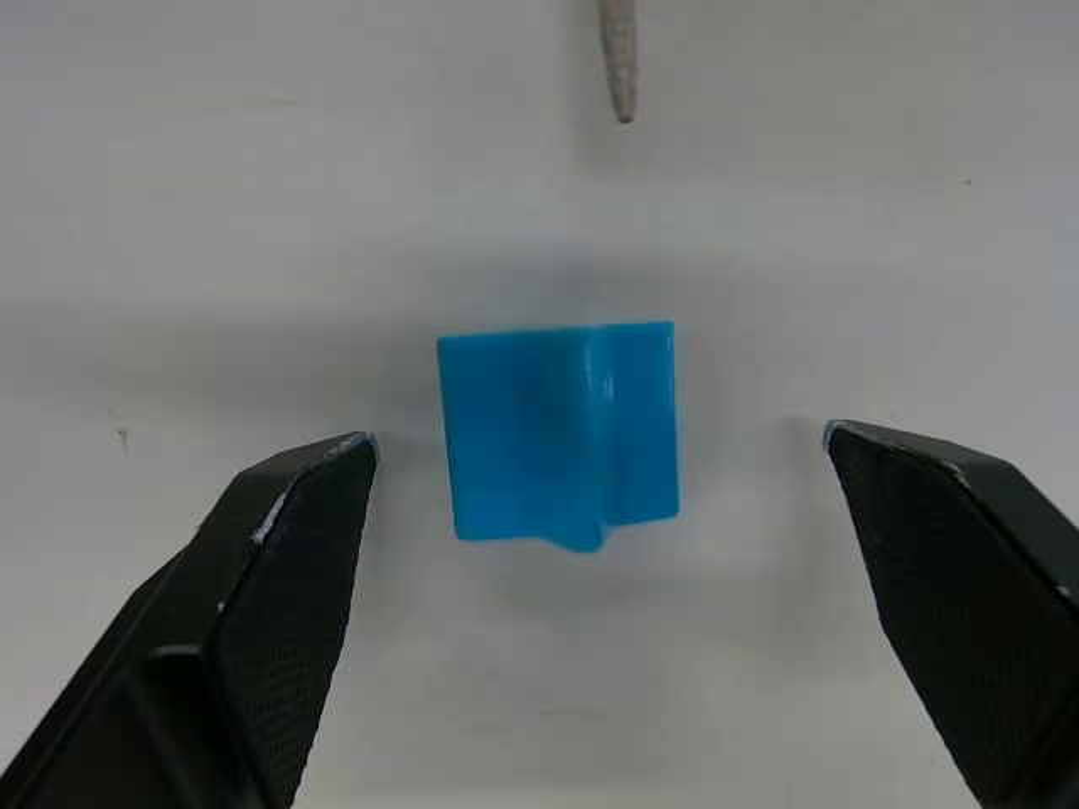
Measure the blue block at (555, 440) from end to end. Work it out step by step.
True size ≈ 3.3 cm
Edges: (447, 448), (674, 433)
Apparent size = √((674 - 447)² + (448 - 433)²) = 227 px
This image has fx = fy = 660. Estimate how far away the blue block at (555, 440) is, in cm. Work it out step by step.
Distance from the camera = focal length × true size / apparent size = 660 × 3.3 / 227 = 9.6 cm
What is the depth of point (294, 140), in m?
0.100
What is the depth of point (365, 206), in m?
0.103
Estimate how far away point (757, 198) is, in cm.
10.8
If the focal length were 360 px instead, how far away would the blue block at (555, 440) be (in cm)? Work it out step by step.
Distance from the camera = focal length × true size / apparent size = 360 × 3.3 / 227 = 5.2 cm
